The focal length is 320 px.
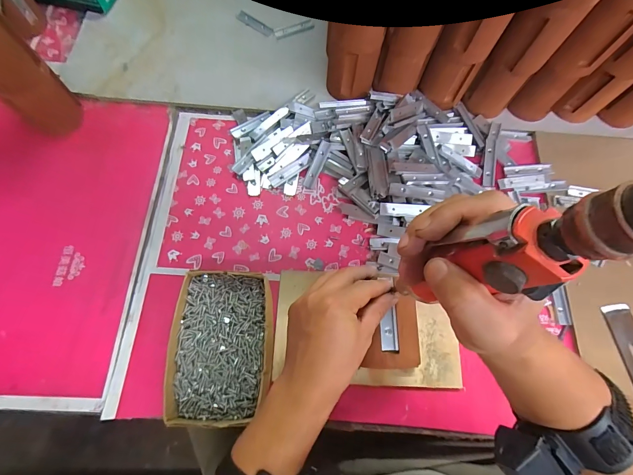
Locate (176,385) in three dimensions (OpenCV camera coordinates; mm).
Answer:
(-163, 172, 369)

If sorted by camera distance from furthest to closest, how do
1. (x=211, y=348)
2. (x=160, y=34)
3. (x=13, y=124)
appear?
(x=160, y=34) → (x=13, y=124) → (x=211, y=348)

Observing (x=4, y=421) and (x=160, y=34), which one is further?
(x=4, y=421)

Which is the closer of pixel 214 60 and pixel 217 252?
pixel 217 252

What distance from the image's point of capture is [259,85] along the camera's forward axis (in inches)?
22.61

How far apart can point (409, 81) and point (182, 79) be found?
38.5cm

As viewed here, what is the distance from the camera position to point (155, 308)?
1.435 feet

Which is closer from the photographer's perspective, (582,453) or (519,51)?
(582,453)

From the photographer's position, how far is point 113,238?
0.460 metres

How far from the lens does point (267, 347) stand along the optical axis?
1.240ft

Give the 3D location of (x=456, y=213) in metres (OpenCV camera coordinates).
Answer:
(0.084, -0.014, 0.191)

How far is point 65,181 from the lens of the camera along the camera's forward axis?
1.622ft

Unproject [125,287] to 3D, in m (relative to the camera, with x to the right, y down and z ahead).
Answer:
(-0.263, 0.069, 0.438)

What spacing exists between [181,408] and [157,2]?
2.274ft

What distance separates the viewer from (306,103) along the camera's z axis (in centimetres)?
53.3

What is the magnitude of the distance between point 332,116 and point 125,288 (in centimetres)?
40.3

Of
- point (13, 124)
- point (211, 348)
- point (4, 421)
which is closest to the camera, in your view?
point (211, 348)

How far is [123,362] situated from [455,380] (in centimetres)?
42.8

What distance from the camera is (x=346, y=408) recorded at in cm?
40.7

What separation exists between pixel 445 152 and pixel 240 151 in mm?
330

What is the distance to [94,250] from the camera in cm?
45.6

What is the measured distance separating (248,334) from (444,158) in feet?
1.323

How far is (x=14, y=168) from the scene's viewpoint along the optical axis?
1.596ft
